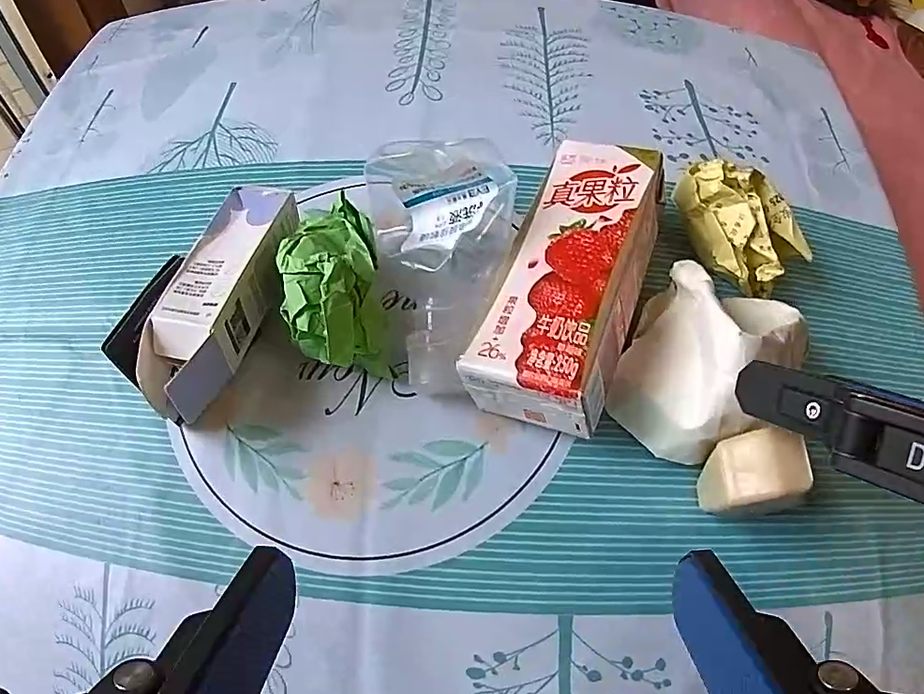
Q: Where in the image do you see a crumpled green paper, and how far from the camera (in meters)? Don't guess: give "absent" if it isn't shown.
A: (329, 289), 0.21 metres
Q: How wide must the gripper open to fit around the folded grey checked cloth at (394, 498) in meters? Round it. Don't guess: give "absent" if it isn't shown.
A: absent
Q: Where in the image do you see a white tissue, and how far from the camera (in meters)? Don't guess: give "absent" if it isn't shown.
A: (692, 357), 0.23 metres
